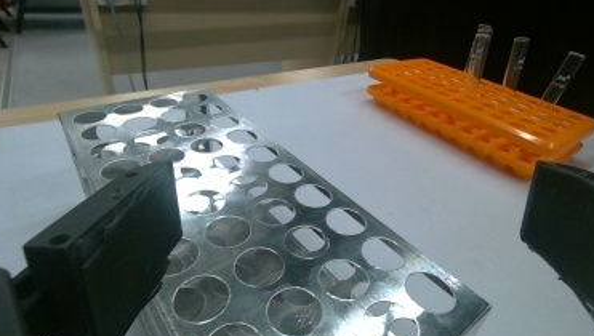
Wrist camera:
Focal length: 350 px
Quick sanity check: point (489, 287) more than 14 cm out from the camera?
yes
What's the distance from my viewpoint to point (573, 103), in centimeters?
96.8 cm
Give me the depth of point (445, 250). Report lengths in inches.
9.8 in
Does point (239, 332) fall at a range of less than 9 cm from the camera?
no
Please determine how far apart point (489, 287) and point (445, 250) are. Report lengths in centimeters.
3.7 cm
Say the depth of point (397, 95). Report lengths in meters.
0.443 m
